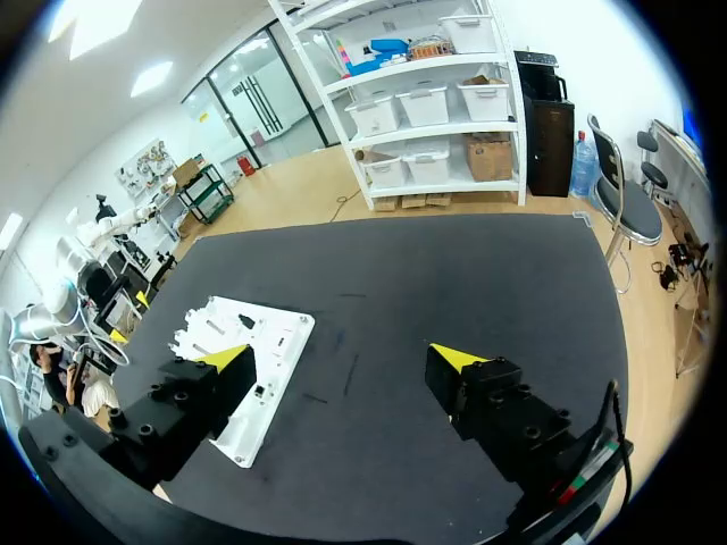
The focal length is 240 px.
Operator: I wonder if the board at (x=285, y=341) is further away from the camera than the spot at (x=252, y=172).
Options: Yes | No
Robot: No
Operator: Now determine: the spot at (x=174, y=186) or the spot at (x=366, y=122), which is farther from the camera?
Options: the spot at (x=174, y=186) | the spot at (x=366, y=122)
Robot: the spot at (x=174, y=186)
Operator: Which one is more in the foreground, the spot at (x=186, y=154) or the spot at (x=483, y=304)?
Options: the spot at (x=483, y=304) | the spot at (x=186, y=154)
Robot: the spot at (x=483, y=304)
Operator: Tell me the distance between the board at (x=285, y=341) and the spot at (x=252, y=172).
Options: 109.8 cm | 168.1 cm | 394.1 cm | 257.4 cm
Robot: 394.1 cm
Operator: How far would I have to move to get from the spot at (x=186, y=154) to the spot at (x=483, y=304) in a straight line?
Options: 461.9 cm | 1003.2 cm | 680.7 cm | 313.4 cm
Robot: 461.9 cm
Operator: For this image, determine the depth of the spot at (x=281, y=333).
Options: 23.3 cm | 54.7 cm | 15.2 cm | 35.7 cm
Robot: 35.7 cm
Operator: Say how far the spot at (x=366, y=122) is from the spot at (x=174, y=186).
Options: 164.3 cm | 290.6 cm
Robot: 290.6 cm
